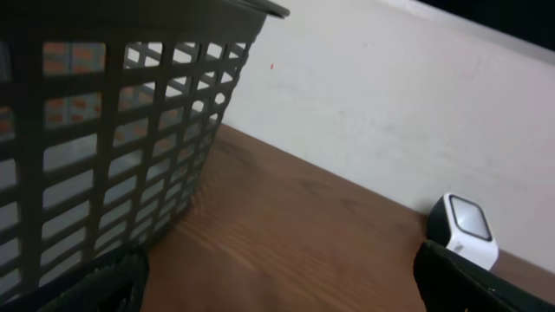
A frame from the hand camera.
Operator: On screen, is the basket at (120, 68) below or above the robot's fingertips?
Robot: above
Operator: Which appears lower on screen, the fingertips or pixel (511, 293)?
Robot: pixel (511, 293)
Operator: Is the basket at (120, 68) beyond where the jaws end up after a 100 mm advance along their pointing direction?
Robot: no
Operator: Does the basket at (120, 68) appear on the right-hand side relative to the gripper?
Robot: no
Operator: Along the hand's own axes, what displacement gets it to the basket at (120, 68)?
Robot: left 74 mm / up 51 mm / forward 65 mm
